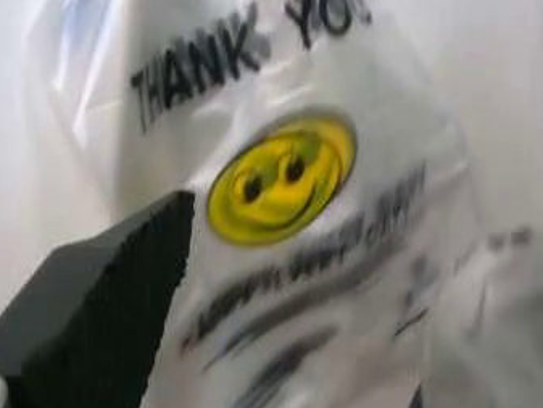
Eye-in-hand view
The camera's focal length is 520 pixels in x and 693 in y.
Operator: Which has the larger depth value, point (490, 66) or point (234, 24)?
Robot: I think point (490, 66).
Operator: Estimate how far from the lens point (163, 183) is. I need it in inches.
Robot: About 14.9 in.
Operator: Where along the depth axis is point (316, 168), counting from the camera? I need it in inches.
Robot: The camera is 16.6 in from point (316, 168).
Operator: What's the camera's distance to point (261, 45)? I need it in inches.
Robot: Roughly 16.2 in.
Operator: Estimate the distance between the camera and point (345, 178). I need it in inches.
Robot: 16.6 in.
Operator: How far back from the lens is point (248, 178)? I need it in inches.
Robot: That's 16.3 in.
